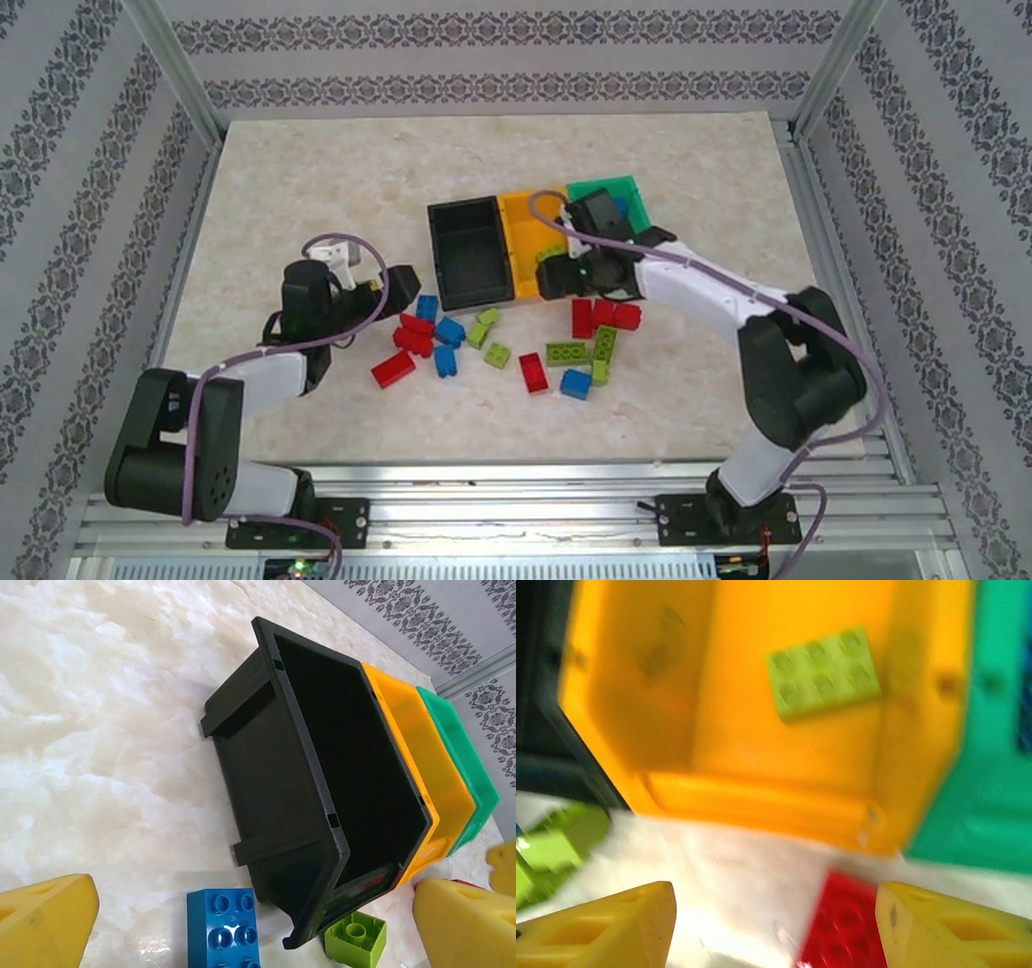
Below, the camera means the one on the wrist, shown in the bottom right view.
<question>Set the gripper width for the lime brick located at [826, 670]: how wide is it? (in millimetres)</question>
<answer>around 32 millimetres</answer>
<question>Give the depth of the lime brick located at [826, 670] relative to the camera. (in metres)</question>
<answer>around 0.145 metres</answer>
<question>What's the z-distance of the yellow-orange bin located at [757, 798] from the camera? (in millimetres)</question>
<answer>around 127 millimetres</answer>
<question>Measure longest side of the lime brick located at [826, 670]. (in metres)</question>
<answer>around 0.047 metres</answer>
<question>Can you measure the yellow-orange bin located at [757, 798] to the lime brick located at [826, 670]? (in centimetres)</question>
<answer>around 6.7 centimetres</answer>
